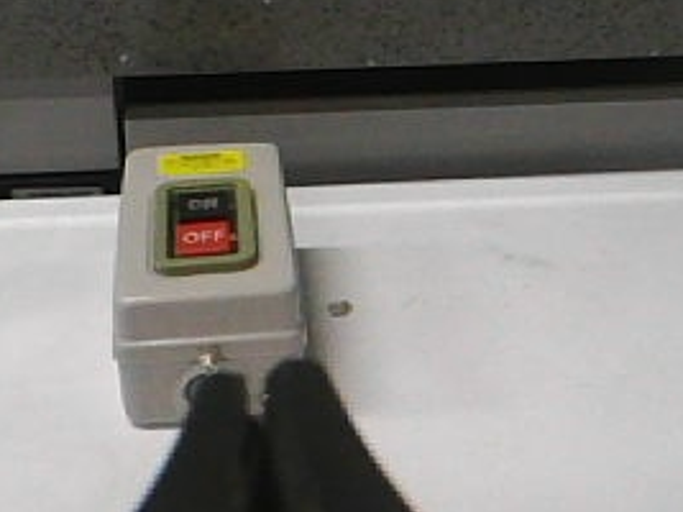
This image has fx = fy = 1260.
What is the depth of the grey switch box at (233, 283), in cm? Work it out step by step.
Real size ≈ 5.5 cm
Edge pixels: (116, 288), (298, 281)
Size in pixels = √((298 − 116)² + (288 − 281)²) = 182 px
Distance from the camera = focal length × real size / size in pixels = 1260 × 5.5 / 182 = 38.1 cm
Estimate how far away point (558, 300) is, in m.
0.454
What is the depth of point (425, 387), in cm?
41.3
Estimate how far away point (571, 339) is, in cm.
43.3
